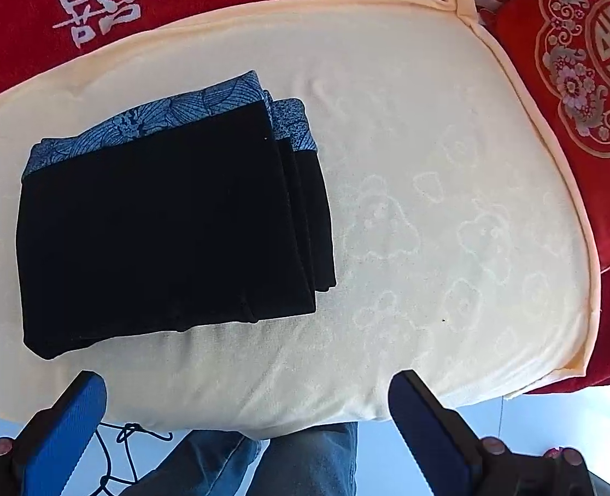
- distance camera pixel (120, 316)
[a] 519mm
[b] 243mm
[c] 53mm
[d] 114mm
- b
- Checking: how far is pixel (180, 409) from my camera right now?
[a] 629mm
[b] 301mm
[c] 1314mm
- b
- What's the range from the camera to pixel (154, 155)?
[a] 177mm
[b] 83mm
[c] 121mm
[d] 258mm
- d
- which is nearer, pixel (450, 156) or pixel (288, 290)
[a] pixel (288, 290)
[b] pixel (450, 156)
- a
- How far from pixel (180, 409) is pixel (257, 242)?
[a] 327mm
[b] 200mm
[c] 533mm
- b
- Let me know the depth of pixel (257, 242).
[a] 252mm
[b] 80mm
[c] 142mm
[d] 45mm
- a
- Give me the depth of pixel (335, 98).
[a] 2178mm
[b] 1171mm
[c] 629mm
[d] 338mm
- d
